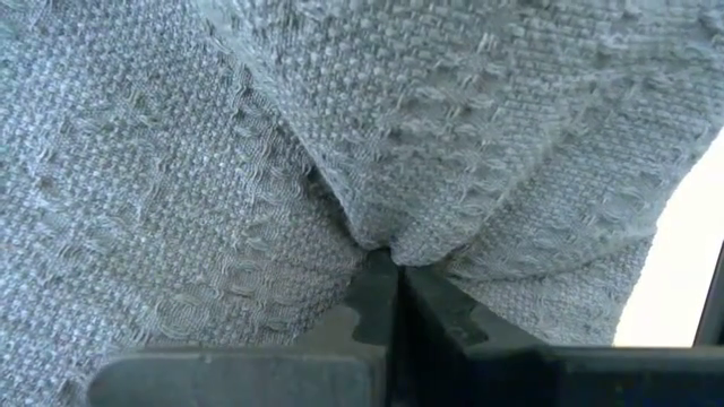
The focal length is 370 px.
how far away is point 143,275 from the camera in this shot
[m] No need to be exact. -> around 0.09 m
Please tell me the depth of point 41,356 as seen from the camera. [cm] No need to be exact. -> around 9 cm
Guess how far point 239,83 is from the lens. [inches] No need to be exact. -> around 3 in
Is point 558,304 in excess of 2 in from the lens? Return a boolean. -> true
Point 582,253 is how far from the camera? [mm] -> around 100 mm
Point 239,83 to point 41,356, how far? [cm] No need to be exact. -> around 9 cm
